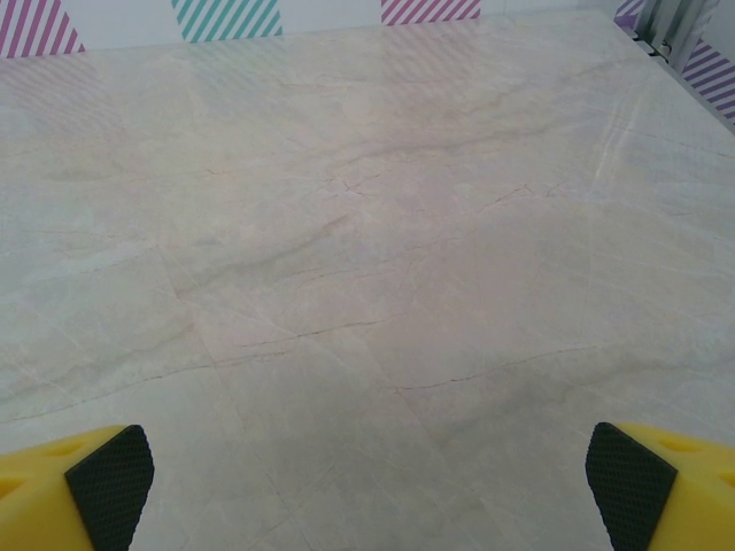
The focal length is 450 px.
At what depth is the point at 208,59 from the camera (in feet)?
1.224

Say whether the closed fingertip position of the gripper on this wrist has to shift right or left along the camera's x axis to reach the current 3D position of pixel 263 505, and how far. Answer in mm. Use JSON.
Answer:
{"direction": "left", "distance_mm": 35}

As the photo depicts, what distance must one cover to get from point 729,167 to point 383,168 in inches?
7.81

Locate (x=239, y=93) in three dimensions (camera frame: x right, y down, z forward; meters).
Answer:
(-0.091, -0.137, 0.334)

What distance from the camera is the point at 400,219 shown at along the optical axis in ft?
0.789

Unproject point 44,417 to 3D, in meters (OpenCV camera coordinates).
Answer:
(-0.127, 0.056, 0.179)

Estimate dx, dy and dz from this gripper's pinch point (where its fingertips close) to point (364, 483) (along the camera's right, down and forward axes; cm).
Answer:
(-0.1, 3.7, 6.5)

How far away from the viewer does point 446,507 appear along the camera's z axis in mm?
151

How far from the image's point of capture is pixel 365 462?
0.162m

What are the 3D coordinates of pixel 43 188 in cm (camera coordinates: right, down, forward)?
(-19.5, -5.4, 27.3)

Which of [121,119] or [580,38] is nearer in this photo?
[121,119]

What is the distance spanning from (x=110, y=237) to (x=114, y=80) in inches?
7.35

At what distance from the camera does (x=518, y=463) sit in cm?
15.9

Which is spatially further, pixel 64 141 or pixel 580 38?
pixel 580 38

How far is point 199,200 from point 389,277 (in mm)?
123

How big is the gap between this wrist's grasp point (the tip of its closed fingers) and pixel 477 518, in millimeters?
81

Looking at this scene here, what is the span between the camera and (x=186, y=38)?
0.394 metres

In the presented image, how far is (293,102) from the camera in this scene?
1.056ft

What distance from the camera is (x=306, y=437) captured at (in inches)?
6.65

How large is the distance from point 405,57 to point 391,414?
0.967ft

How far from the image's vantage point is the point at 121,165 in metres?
0.284

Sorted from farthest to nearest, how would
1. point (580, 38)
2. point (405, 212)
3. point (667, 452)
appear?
point (580, 38) → point (405, 212) → point (667, 452)

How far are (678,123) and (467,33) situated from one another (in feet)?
0.600

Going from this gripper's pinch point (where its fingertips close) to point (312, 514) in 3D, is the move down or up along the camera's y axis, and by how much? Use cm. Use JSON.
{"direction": "down", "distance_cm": 4.5}

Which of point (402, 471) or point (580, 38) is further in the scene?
point (580, 38)

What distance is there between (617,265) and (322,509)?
17.1 cm

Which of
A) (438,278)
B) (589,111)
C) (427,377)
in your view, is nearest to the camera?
(427,377)
